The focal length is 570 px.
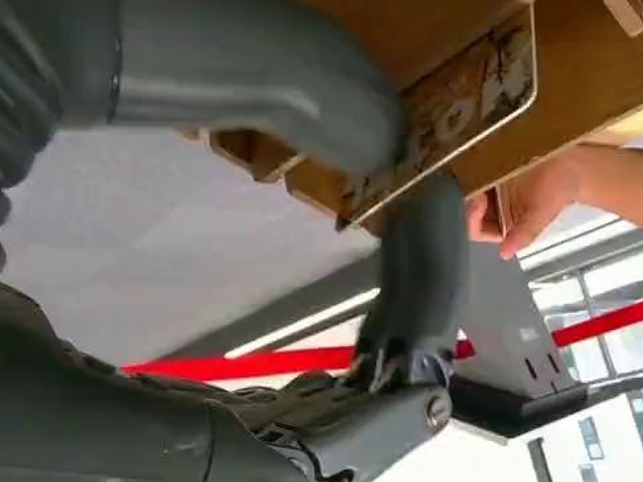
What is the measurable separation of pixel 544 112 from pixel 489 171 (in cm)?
2.0

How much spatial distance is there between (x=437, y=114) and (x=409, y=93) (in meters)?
0.020

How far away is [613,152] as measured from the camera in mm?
493

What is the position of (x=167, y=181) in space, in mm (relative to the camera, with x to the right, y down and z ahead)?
(-527, -204, 2071)

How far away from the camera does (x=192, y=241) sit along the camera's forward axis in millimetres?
2603

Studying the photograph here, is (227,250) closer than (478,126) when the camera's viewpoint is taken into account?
No

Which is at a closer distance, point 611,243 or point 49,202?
point 49,202

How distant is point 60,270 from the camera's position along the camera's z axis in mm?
2620

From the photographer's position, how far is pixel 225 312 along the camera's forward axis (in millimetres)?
3840

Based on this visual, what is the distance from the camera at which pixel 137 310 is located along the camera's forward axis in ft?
11.172

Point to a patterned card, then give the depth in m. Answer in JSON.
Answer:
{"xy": [445, 111], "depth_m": 0.110}

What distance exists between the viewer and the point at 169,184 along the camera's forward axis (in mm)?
2090

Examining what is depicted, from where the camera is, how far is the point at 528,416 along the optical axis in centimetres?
103.0

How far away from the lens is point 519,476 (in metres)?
3.342

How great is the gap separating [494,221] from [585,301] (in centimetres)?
388.5

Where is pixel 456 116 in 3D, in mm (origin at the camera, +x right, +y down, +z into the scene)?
(25, -23, 105)

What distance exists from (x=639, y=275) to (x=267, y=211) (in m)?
2.703

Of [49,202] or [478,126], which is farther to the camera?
[49,202]
